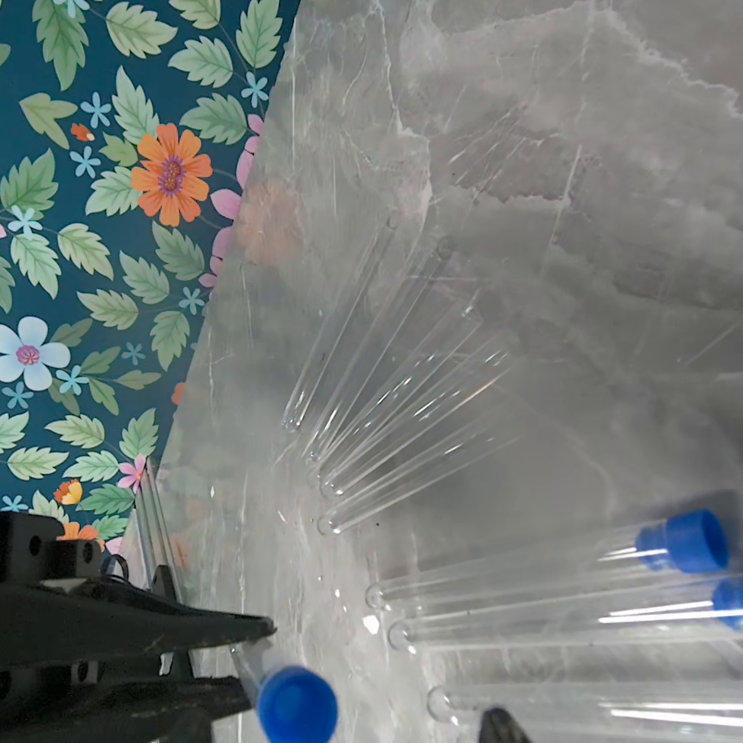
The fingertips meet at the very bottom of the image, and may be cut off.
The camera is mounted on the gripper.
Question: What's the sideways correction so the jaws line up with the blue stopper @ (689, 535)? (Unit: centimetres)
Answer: right: 10.0

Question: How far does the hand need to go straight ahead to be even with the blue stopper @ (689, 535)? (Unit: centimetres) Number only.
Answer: 5.7

